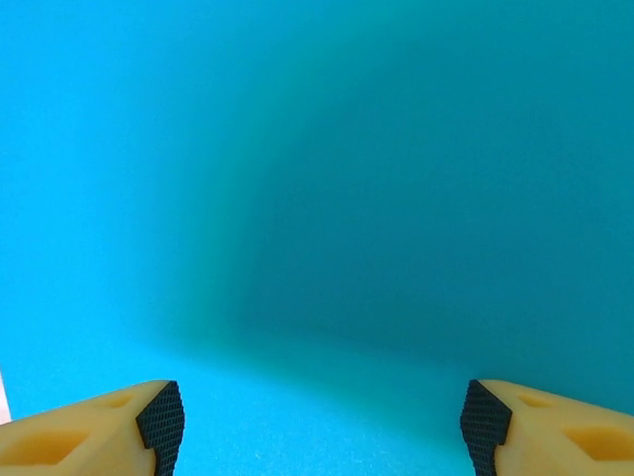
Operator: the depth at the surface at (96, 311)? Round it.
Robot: It's roughly 0.12m from the lens.
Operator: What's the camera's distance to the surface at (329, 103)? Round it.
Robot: It's 0.10m away.
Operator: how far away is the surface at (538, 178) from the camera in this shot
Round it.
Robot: Roughly 0.09m.
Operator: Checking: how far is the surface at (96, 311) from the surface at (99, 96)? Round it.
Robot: Around 0.06m, point to point.
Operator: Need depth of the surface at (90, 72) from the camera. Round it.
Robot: It's 0.12m away.
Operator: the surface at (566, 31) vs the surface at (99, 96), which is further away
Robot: The surface at (99, 96), I'd say.
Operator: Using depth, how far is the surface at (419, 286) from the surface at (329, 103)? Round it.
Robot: Best guess: 0.05m.
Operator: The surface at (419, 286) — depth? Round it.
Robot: About 0.10m from the camera.
